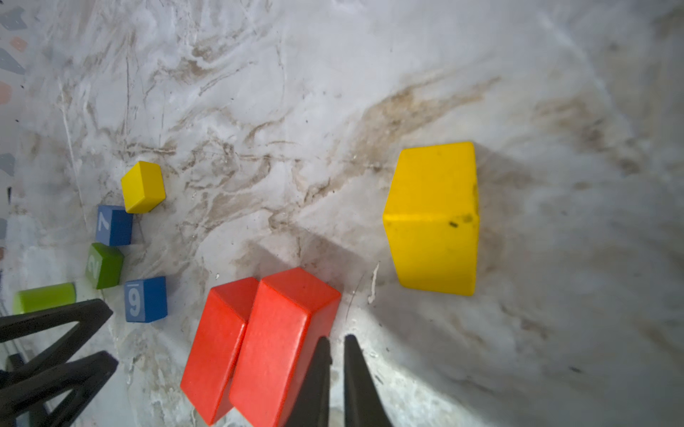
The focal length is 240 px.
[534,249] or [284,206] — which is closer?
[534,249]

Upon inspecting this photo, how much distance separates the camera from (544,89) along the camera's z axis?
3.43 inches

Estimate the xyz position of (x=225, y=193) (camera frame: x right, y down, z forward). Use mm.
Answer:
(-76, -12, 162)

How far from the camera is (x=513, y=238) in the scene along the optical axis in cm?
9.0

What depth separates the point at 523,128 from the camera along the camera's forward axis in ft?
0.294

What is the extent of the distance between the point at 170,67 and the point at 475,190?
23.9cm

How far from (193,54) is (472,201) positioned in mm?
214

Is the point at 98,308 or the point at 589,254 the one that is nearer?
the point at 589,254

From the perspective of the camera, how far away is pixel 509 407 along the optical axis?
8.9 cm

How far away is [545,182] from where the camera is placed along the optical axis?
3.39 inches

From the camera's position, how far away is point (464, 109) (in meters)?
0.098

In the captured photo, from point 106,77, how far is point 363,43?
28.5 centimetres

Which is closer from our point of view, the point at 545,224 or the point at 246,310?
the point at 545,224

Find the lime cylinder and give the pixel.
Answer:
[45,298]

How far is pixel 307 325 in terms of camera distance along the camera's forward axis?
9.7 cm

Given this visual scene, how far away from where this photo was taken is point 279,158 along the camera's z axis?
0.142 meters

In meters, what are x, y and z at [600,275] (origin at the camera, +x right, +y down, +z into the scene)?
(0.087, 0.020, 0.079)

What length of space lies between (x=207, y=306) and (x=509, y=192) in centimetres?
14.6
